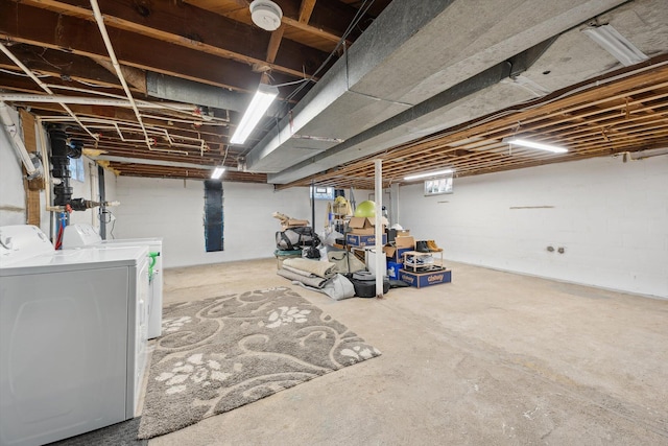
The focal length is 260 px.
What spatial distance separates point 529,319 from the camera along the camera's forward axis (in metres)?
3.42

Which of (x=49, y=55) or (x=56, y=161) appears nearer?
(x=49, y=55)

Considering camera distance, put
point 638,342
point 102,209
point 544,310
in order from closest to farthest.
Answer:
point 638,342, point 544,310, point 102,209

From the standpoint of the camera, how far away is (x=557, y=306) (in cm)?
389

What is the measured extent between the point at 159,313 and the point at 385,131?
317cm

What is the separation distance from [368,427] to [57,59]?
348 centimetres

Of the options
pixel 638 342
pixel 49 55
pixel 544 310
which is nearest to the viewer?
pixel 49 55

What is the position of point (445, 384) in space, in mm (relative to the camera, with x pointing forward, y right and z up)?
(2096, 903, -1315)

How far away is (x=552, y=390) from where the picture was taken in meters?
2.04

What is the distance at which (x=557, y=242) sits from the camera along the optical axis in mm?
5500

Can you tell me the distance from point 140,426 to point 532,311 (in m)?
4.56

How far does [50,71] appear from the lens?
1961mm

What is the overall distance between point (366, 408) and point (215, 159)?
4.98 meters

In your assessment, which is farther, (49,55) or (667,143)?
(667,143)

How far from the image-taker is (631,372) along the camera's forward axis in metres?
2.26

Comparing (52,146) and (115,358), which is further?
(52,146)

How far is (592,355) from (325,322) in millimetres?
2750

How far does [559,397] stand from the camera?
6.42 feet

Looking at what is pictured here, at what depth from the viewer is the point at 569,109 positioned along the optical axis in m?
2.66

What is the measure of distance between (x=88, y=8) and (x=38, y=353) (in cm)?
197

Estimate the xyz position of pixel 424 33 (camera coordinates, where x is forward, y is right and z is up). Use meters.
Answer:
(1.25, 0.44, 0.91)

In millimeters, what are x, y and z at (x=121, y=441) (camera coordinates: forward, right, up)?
(1578, -1300, -1335)

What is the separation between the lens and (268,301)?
13.4ft
